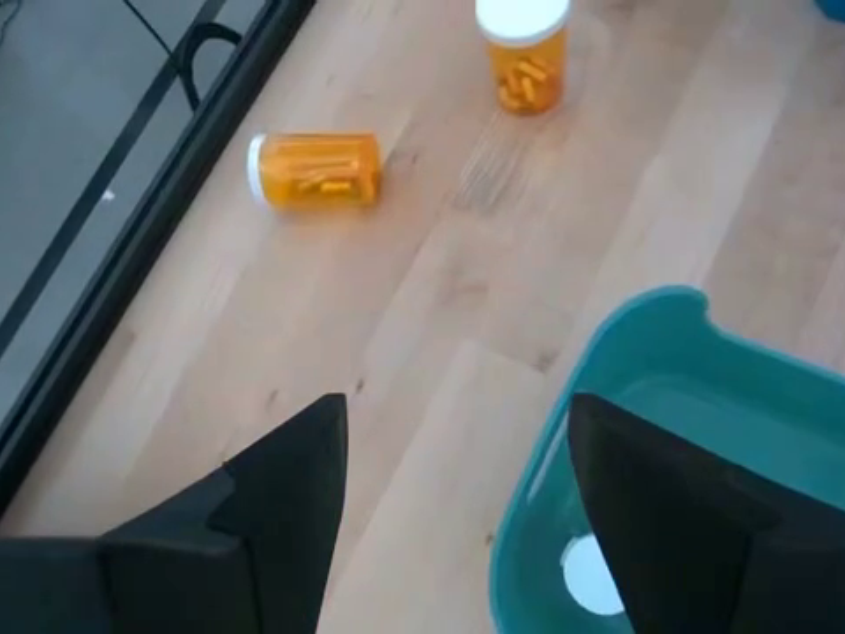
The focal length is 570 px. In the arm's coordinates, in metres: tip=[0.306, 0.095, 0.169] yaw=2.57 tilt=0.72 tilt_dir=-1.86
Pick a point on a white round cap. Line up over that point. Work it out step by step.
White round cap: at (590, 583)
Where the gripper would land: (519, 479)
Gap right in the image ≈ 0.025 m
Gap up in the image ≈ -0.040 m
Image right, in the arm's axes = (cos(yaw), sin(yaw)) = (cos(2.57), sin(2.57)) = (-0.841, 0.541)
Image up, in the arm's axes = (-sin(yaw), cos(yaw)) = (-0.541, -0.841)
Move = gap right · image right + gap up · image up = 0.025 · (-0.841, 0.541) + (-0.040) · (-0.541, -0.841) = (0.001, 0.047) m
New position = tip + move = (0.306, 0.095) + (0.001, 0.047) = (0.307, 0.142) m
Length of the move = √(0.001² + 0.047²) = 0.047 m
Lined up already (within 0.02 m)? 0.047 ≥ 0.02, so no
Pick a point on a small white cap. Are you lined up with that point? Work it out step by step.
Small white cap: at (257, 140)
Where the gripper would land: (519, 479)
Gap right in the image ≈ -0.128 m
Gap up in the image ≈ 0.180 m
Image right, in the arm's axes = (cos(yaw), sin(yaw)) = (cos(2.57), sin(2.57)) = (-0.841, 0.541)
Image up, in the arm's axes = (-sin(yaw), cos(yaw)) = (-0.541, -0.841)
Move = gap right · image right + gap up · image up = -0.128 · (-0.841, 0.541) + 0.180 · (-0.541, -0.841) = (0.010, -0.221) m
New position = tip + move = (0.306, 0.095) + (0.010, -0.221) = (0.316, -0.126) m
Length of the move = √(0.010² + (-0.221)²) = 0.221 m
Lined up (within 0.02 m)? 0.221 ≥ 0.02, so no
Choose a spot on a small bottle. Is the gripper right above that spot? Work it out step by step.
Small bottle: at (536, 85)
Where the gripper would land: (519, 479)
Gap right in the image ≈ 0.024 m
Gap up in the image ≈ 0.202 m
Image right, in the arm's axes = (cos(yaw), sin(yaw)) = (cos(2.57), sin(2.57)) = (-0.841, 0.541)
Image up, in the arm's axes = (-sin(yaw), cos(yaw)) = (-0.541, -0.841)
Move = gap right · image right + gap up · image up = 0.024 · (-0.841, 0.541) + 0.202 · (-0.541, -0.841) = (-0.129, -0.157) m
New position = tip + move = (0.306, 0.095) + (-0.129, -0.157) = (0.177, -0.062) m
Length of the move = √((-0.129)² + (-0.157)²) = 0.203 m
Lined up (within 0.02 m)? 0.203 ≥ 0.02, so no
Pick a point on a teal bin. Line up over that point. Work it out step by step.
Teal bin: at (840, 441)
Where the gripper would land: (519, 479)
Gap right in the image ≈ 0.133 m
Gap up in the image ≈ 0.012 m
Image right, in the arm's axes = (cos(yaw), sin(yaw)) = (cos(2.57), sin(2.57)) = (-0.841, 0.541)
Image up, in the arm's axes = (-sin(yaw), cos(yaw)) = (-0.541, -0.841)
Move = gap right · image right + gap up · image up = 0.133 · (-0.841, 0.541) + 0.012 · (-0.541, -0.841) = (-0.118, 0.062) m
New position = tip + move = (0.306, 0.095) + (-0.118, 0.062) = (0.188, 0.157) m
Length of the move = √((-0.118)² + 0.062²) = 0.133 m
Lined up already (within 0.02 m)? 0.133 ≥ 0.02, so no
